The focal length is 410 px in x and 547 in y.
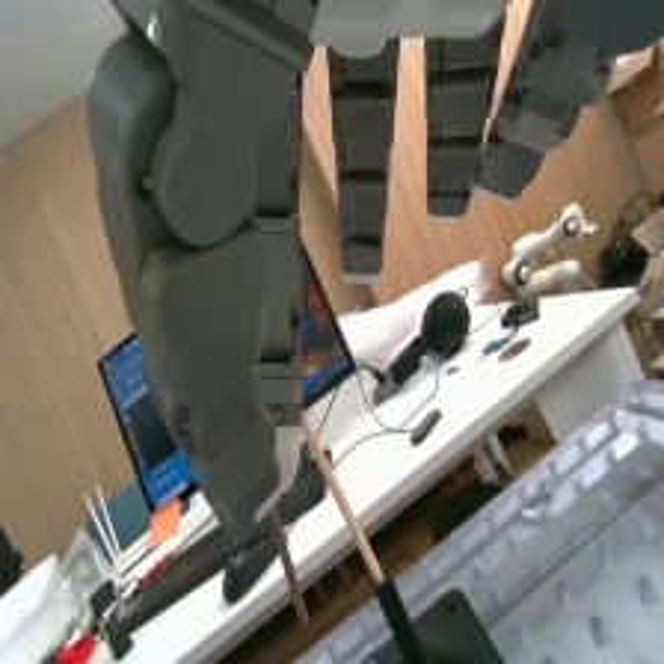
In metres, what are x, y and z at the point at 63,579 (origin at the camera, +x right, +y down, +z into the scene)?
(-0.617, 0.425, 0.911)

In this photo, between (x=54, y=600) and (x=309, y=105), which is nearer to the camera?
(x=54, y=600)

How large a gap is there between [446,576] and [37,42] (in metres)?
2.764

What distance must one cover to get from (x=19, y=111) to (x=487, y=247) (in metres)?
2.926

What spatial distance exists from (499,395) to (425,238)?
204.8 centimetres

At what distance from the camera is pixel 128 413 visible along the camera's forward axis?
3.121ft

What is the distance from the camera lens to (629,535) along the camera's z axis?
19.7 centimetres

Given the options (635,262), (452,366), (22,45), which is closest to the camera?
(452,366)

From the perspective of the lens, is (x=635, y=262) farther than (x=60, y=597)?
Yes

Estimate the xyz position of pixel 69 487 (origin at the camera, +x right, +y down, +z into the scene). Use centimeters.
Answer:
(-169.0, 75.1, 255.0)

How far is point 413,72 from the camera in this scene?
2560 mm

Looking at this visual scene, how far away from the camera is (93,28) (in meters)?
2.168

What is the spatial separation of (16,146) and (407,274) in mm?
2554

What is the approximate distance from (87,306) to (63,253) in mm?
301

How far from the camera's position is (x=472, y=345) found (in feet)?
2.748

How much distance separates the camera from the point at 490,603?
0.709 feet

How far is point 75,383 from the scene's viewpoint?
8.445ft

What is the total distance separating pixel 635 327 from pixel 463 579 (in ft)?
6.588

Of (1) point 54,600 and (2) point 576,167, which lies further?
(2) point 576,167

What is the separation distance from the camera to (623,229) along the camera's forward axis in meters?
2.633

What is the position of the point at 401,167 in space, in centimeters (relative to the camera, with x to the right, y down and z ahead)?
(40.7, -76.6, 253.1)

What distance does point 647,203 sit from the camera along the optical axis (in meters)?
2.659

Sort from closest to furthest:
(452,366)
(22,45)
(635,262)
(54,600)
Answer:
(452,366), (54,600), (22,45), (635,262)
